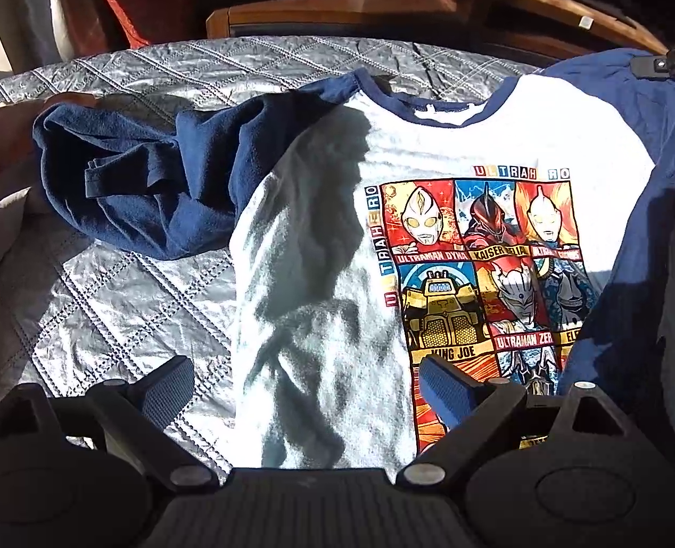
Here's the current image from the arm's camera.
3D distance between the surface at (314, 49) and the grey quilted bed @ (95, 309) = 33.6 cm
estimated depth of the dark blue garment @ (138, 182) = 24.8 cm
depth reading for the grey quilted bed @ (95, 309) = 21.5 cm
